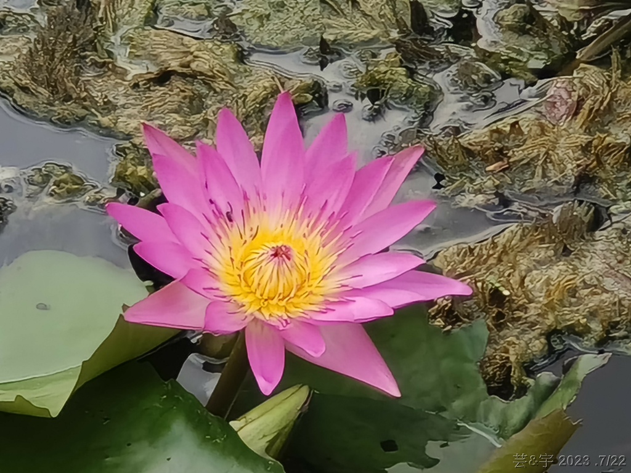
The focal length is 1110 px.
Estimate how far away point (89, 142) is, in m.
0.517
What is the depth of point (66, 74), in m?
0.538
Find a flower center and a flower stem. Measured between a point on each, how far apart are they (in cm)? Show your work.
Flower center: pixel (274, 268), depth ≈ 36.7 cm
Flower stem: pixel (230, 379), depth ≈ 39.3 cm
Gap across the image ≈ 4.4 cm
Depth gap = 39.3 − 36.7 = 2.6 cm
Distance = √(gap across the image² + depth gap²) = √(4.4² + 2.6²) = 5.1 cm
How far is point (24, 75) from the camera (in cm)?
53.4
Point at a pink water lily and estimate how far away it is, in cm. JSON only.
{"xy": [281, 244], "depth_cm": 38.1}
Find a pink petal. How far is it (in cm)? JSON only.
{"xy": [283, 154], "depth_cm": 38.5}
